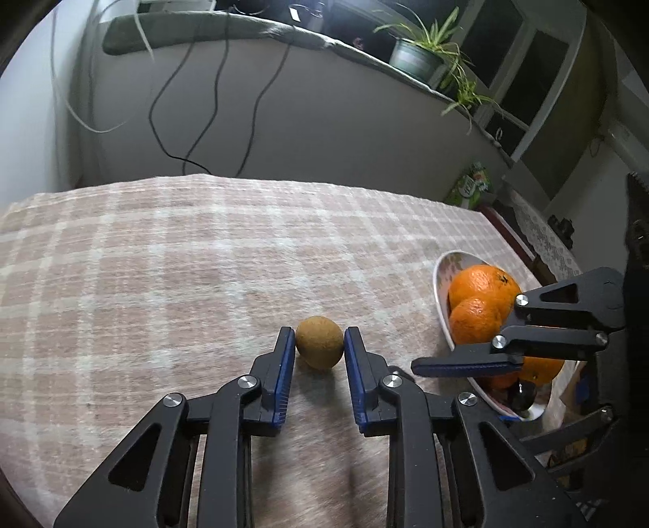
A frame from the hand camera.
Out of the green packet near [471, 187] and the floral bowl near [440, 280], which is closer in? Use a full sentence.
Of the green packet near [471, 187] and the floral bowl near [440, 280], the one in front from the camera's view is the floral bowl.

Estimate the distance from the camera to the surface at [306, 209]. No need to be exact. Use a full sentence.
The camera's distance to the surface at [306, 209] comes out to 23 centimetres.

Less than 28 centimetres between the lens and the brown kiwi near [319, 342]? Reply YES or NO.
YES

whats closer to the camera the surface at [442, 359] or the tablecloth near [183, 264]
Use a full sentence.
Of the surface at [442, 359] and the tablecloth near [183, 264], the camera is closer to the surface at [442, 359].

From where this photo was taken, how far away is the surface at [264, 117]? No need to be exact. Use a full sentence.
From the lens, the surface at [264, 117] is about 42 centimetres away.

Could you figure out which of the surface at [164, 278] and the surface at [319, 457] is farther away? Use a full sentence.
For the surface at [164, 278] versus the surface at [319, 457], the deeper object is the surface at [164, 278].

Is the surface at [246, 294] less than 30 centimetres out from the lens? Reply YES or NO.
YES

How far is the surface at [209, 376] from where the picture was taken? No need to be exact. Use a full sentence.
From the viewpoint of this photo, the surface at [209, 376] is 11 centimetres away.

